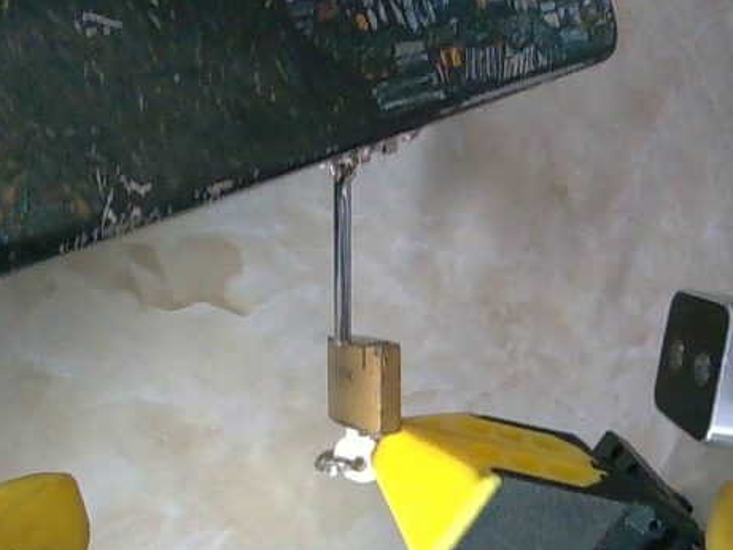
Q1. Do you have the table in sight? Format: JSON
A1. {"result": true}

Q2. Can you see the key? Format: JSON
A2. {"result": true}

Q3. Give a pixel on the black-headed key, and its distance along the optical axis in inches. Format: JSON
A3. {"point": null, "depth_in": null}

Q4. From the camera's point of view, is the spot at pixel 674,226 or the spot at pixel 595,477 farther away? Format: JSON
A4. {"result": "spot at pixel 674,226"}

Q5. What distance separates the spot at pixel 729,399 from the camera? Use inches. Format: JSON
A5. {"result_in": 6.5}

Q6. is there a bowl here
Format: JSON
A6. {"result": false}

